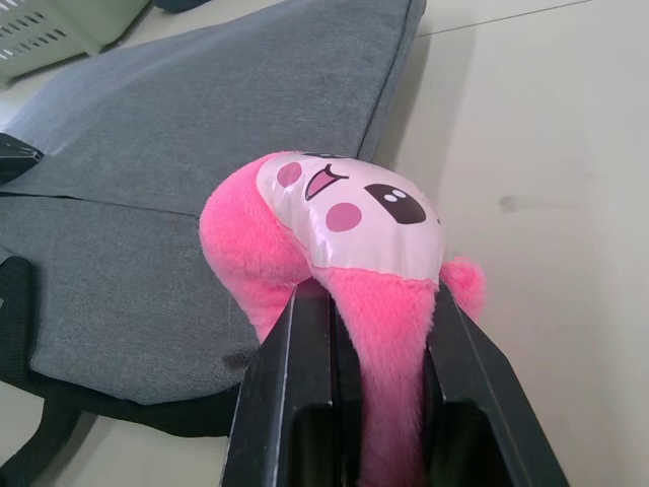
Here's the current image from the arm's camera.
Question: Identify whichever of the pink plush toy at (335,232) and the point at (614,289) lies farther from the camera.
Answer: That's the point at (614,289).

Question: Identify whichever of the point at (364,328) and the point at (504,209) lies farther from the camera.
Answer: That's the point at (504,209).

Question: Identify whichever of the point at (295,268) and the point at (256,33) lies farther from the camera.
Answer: That's the point at (256,33).

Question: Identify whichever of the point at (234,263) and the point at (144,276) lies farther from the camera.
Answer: That's the point at (144,276).

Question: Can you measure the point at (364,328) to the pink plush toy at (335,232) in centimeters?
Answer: I get 1.8 cm.

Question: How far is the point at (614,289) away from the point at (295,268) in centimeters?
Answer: That's roughly 10.0 cm.

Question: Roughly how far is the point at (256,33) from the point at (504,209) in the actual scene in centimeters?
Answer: 15.2 cm

